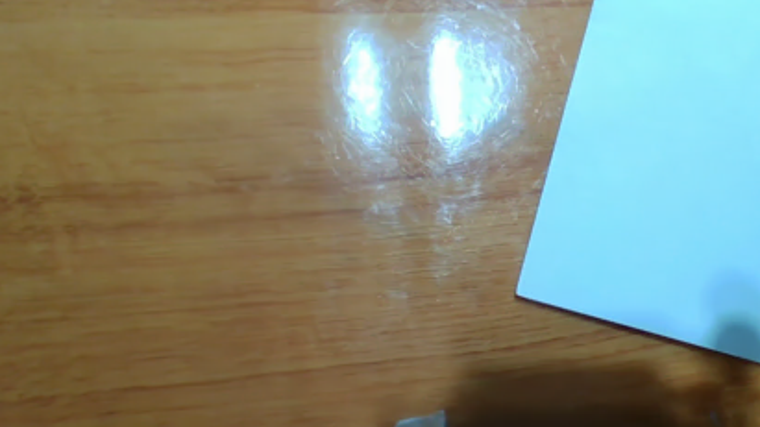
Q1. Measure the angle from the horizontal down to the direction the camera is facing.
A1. 85 degrees

